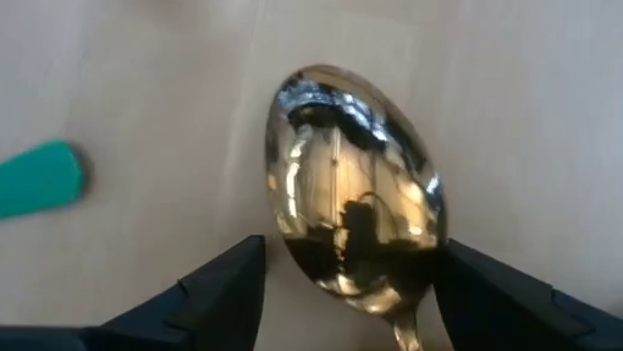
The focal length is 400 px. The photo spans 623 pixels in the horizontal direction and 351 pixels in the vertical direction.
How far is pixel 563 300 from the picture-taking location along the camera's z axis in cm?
6.9

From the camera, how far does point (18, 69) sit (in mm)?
110

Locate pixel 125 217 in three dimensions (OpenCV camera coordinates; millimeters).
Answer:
(-53, 12, 111)

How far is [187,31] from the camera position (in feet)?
0.364

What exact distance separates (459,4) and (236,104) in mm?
69

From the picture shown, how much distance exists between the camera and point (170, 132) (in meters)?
0.111

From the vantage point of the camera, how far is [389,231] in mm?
94

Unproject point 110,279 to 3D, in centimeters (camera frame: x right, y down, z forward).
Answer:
(-5.8, 3.0, 11.1)

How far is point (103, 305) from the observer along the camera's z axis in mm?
111

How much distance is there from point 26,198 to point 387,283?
0.102m

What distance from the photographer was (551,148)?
115 millimetres

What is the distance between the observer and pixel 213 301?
68 mm

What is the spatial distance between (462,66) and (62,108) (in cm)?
11.4

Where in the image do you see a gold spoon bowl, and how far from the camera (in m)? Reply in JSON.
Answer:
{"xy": [352, 220], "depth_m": 0.094}

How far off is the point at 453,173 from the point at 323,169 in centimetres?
4.2
